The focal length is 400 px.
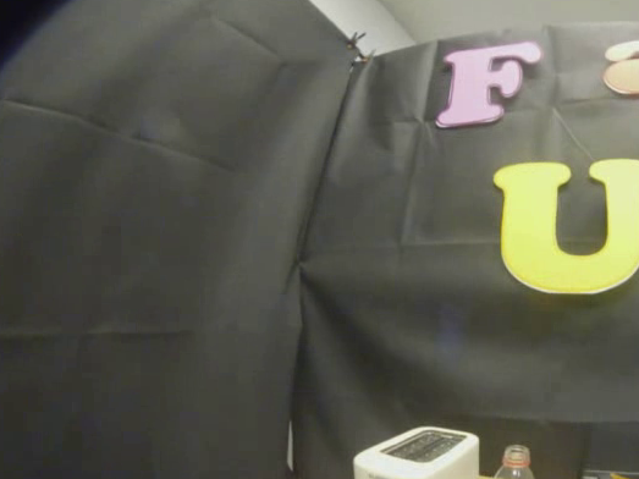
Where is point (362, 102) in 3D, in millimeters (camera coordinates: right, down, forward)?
(102, -538, 1295)

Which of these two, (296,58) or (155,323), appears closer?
(155,323)

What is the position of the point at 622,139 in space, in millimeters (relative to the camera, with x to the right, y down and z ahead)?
(659, -311, 693)

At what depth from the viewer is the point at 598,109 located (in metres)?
0.763

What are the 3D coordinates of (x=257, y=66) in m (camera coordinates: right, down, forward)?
(-0.251, -0.591, 1.098)

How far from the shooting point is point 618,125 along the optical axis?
711 mm

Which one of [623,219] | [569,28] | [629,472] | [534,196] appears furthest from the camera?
[569,28]

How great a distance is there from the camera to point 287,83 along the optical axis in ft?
3.863

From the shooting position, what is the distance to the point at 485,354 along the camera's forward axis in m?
0.737

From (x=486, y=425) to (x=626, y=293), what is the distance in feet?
1.456

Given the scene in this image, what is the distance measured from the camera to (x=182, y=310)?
2.688 ft

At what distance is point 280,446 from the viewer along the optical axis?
86.3 cm

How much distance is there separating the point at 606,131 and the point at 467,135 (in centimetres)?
36.8

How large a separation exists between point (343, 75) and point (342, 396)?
1.236 m

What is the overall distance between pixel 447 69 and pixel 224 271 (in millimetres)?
967

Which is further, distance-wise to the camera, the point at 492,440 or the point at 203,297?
the point at 203,297

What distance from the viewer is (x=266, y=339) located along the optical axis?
94.0 cm

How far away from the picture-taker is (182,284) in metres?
0.836

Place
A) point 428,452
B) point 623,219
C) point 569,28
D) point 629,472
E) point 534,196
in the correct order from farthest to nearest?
point 569,28 > point 534,196 > point 623,219 > point 428,452 > point 629,472

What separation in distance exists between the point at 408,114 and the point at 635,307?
90.2cm

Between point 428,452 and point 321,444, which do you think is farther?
point 321,444

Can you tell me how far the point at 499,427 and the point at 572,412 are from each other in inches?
6.54

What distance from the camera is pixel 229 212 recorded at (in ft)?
3.158
